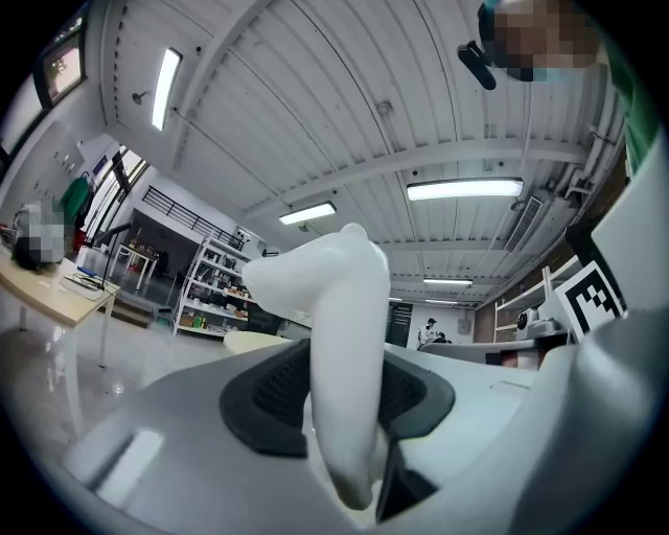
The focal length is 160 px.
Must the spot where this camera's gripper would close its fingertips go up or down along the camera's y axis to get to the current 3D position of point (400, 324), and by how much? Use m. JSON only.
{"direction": "down", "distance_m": 2.551}

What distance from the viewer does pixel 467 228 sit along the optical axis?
210.5 centimetres

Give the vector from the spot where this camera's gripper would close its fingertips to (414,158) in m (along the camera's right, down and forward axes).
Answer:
(0.787, -1.102, 1.157)

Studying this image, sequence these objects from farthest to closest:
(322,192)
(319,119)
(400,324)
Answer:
(400,324) → (322,192) → (319,119)

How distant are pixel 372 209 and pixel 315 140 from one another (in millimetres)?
1348

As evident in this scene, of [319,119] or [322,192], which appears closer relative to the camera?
[319,119]

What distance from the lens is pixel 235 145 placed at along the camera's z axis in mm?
1666

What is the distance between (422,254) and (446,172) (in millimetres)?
2175

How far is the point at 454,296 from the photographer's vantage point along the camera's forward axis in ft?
15.766

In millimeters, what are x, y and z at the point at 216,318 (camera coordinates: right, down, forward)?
(-2707, 1241, 3077)

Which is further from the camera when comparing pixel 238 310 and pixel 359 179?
pixel 238 310

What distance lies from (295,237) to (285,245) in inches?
18.39

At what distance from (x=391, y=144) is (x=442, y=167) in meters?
0.642

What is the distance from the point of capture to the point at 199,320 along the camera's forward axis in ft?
7.434

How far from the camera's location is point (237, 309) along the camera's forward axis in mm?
3112

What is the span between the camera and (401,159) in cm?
134.4

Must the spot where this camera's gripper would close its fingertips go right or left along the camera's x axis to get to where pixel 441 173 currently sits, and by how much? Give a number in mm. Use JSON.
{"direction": "right", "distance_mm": 1250}

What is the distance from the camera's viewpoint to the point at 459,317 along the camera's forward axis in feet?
16.503

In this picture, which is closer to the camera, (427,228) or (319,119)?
(319,119)

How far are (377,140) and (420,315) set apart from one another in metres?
6.539

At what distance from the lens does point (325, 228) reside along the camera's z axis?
3.352 meters

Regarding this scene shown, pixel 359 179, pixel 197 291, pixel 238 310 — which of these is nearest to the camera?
pixel 359 179

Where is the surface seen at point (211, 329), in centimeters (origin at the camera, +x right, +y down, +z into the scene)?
(-232.7, 124.2, 245.1)

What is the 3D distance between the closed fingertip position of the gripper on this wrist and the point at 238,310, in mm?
3786

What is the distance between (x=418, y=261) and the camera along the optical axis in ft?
12.079

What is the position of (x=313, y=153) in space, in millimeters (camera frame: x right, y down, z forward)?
(-245, -1368, 1674)

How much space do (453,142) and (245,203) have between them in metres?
3.656
